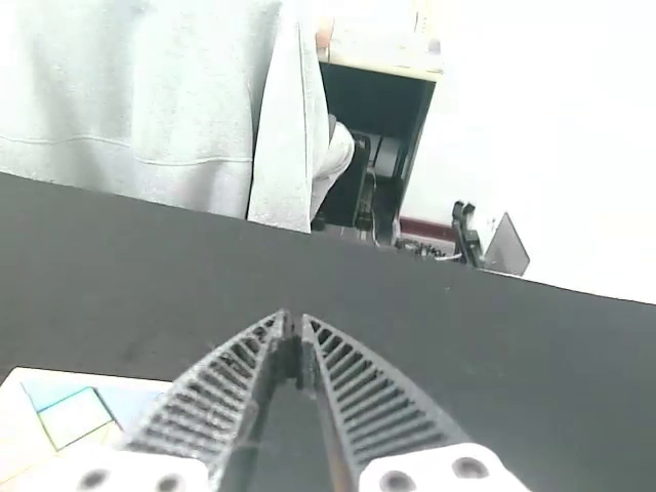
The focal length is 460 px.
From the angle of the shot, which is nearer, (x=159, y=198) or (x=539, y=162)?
(x=159, y=198)

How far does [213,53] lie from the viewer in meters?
0.546

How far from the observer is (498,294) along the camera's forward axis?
460 millimetres

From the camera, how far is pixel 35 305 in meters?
0.381

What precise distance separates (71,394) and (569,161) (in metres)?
1.700

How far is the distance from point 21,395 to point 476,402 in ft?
1.059

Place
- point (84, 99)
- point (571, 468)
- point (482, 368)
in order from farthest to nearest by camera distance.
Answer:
point (84, 99) > point (482, 368) > point (571, 468)

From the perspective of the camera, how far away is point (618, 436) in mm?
348

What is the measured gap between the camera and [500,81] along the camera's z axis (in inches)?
61.62

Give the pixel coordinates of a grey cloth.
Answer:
(153, 91)

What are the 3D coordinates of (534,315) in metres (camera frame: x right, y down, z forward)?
(0.201, 0.072, 0.443)

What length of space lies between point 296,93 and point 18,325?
0.379m

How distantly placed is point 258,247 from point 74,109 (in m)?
0.325

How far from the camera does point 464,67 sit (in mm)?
1562

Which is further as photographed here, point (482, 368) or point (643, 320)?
point (643, 320)

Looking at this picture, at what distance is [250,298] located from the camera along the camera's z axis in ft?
1.364

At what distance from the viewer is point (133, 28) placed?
1.757 ft

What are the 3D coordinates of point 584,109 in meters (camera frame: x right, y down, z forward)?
(0.859, -0.425, 1.530)
